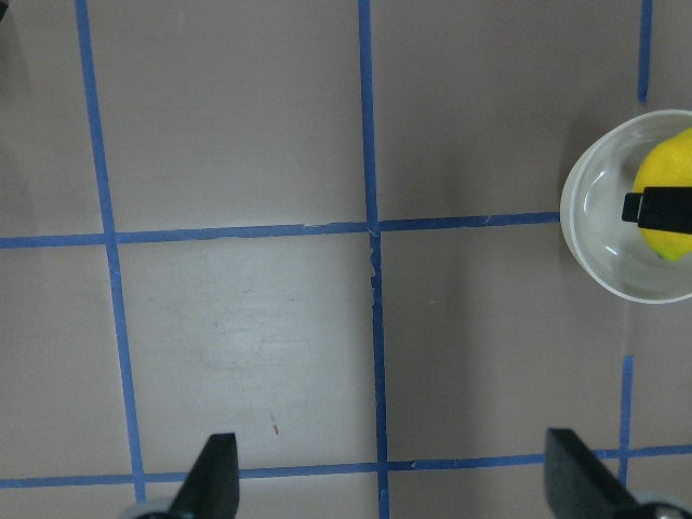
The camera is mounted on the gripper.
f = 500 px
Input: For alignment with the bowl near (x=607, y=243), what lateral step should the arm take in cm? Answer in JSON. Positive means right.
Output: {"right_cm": 21.8}
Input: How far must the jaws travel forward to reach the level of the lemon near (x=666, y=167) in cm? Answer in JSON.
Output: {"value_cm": 25.0}
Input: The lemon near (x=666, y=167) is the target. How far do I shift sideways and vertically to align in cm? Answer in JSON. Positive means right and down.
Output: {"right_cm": 23.6, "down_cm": -10.5}
